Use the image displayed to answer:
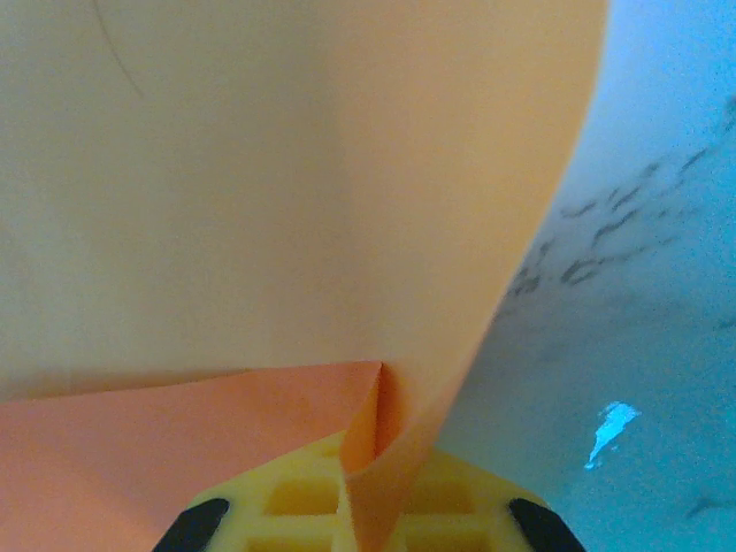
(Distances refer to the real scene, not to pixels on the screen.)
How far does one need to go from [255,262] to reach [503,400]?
5.1 cm

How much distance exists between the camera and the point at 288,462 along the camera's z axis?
7.5cm

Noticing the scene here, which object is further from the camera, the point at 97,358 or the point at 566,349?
the point at 97,358

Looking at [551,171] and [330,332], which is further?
[330,332]

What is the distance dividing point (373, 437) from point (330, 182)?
46 millimetres

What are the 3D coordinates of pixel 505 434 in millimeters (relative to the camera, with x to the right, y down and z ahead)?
(24, 27, 79)

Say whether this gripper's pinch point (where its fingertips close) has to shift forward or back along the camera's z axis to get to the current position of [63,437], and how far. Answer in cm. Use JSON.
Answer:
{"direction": "forward", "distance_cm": 3.6}

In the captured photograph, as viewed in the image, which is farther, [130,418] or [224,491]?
[130,418]

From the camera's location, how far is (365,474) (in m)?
0.071

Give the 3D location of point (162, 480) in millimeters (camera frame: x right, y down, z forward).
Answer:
(-53, 52, 116)

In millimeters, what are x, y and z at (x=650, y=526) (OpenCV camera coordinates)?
(47, 41, 74)

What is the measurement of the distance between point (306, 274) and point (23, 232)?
0.084 metres

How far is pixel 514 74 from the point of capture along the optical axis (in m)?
0.056

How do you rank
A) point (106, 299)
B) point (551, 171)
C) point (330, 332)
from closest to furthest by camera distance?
1. point (551, 171)
2. point (330, 332)
3. point (106, 299)

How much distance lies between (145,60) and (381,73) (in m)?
0.044

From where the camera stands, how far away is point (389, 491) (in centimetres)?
6.7

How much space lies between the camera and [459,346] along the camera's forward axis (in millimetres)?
75

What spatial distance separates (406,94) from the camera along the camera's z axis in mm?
63

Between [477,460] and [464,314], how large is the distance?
31mm

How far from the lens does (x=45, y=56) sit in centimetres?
8.7

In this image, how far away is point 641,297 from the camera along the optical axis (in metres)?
0.061

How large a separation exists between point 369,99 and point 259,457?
7.7 cm

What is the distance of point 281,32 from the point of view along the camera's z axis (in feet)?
0.218

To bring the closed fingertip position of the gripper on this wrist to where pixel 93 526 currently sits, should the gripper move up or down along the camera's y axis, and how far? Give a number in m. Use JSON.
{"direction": "down", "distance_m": 0.041}

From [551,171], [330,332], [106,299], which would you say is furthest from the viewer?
[106,299]

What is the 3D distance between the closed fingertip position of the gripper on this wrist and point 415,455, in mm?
18

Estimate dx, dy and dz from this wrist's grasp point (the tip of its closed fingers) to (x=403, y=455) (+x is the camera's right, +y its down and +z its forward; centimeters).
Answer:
(0.6, -0.5, -1.4)
